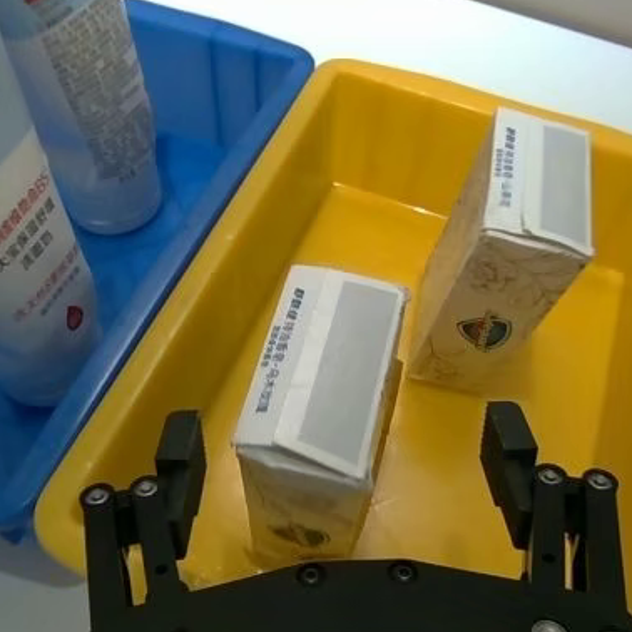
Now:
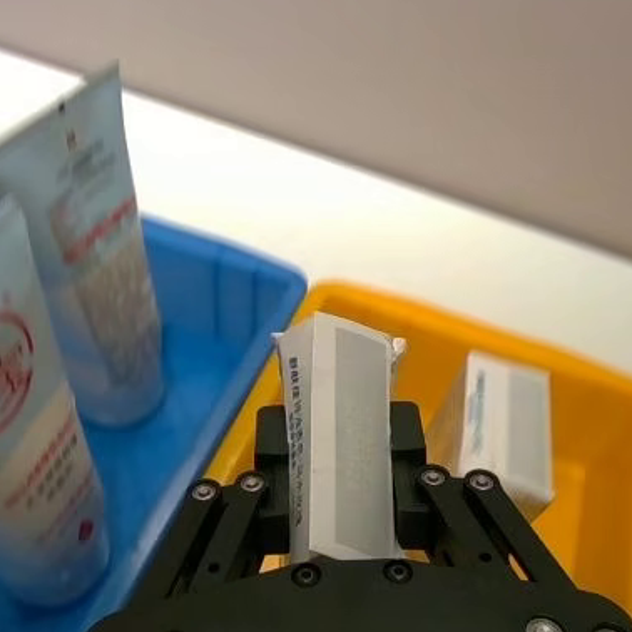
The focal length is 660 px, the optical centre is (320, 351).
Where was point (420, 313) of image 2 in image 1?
[443, 89]
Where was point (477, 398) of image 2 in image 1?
[506, 150]
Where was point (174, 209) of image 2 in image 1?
hidden
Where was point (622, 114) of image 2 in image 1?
out of view
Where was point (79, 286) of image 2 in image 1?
[48, 39]
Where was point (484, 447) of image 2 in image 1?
[514, 201]
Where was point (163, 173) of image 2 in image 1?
out of view
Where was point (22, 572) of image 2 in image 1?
[9, 357]
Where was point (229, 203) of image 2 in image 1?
[233, 6]
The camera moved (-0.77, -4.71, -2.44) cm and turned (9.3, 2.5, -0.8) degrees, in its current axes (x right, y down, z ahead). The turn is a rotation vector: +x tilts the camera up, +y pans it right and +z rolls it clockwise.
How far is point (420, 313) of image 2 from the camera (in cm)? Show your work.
Same point in image 1: (443, 89)
Lens distortion: small
With the camera's turn undone = (443, 89) rotated by (-9.3, -2.5, 0.8) degrees = (411, 209)
Parallax in y = 209 - 313 = -104 px
Pixels from centre = 209 - 351 = -142 px
Depth = (focal length * move down - pixels from centre * move ahead) / parallax = (660 * (-4.71) - (-142) * (-2.44)) / (-104) = (-3108.6 - 346.48) / (-104) = -3455.08 / (-104) = 33.2 cm
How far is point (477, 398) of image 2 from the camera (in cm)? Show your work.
Same point in image 1: (506, 150)
Lens distortion: small
With the camera's turn undone = (506, 150) rotated by (-9.3, -2.5, 0.8) degrees = (471, 266)
Parallax in y = 266 - 398 = -132 px
Pixels from centre = 266 - 351 = -85 px
Depth = (focal length * move down - pixels from centre * move ahead) / parallax = (660 * (-4.71) - (-85) * (-2.44)) / (-132) = (-3108.6 - 207.4) / (-132) = -3316 / (-132) = 25.1 cm
